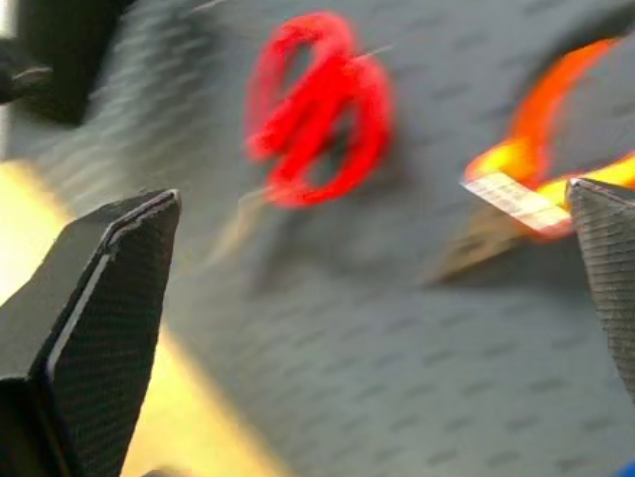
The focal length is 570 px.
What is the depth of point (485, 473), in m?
0.28
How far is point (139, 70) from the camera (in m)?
0.42
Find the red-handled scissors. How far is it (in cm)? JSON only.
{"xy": [290, 125], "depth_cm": 27.5}
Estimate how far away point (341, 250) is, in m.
0.32
